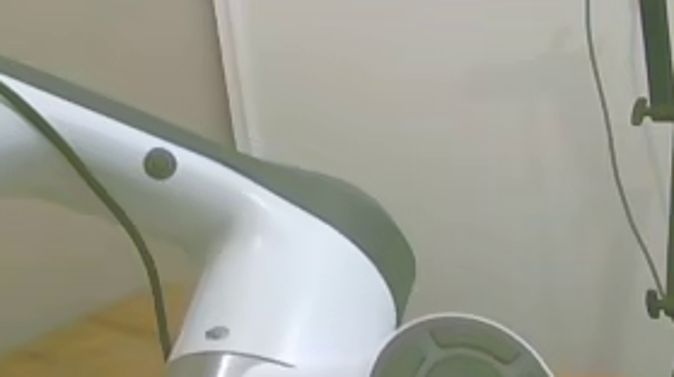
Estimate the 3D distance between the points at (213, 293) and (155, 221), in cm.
4.7
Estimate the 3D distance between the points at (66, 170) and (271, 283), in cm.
10.0
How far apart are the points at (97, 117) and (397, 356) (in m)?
0.16
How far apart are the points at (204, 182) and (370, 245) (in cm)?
8.0
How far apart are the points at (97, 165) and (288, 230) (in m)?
0.09
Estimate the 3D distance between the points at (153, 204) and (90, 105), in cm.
5.3
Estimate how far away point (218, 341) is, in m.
0.39
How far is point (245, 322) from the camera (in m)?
0.39
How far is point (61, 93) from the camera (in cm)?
39.6
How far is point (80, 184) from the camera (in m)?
0.41
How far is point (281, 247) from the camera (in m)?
0.41
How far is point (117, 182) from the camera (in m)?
0.41
